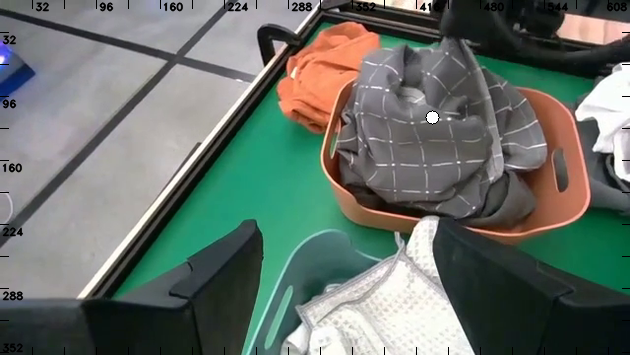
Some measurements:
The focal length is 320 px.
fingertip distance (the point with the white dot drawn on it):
30 centimetres.
